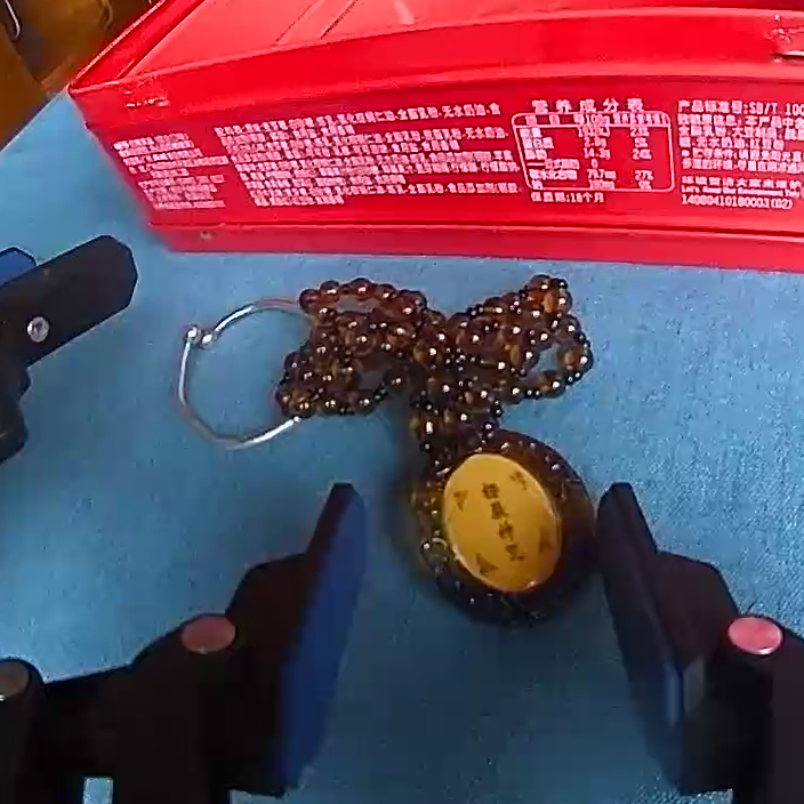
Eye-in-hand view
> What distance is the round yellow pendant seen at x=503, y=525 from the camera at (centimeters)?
12.0 centimeters
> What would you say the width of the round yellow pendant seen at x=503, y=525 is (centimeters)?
2.5 centimeters
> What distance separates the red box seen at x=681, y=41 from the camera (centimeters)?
12.1 centimeters
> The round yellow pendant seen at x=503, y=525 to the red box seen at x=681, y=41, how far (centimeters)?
9.5 centimeters
